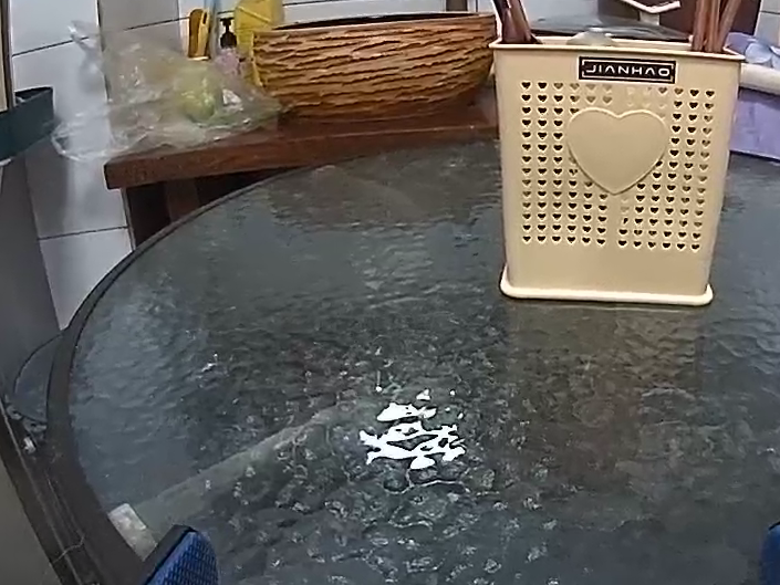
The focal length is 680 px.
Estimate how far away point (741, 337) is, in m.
0.381
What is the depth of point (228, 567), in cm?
23.0
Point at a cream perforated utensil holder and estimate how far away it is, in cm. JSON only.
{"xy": [611, 138], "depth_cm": 36.5}
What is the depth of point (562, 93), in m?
0.357
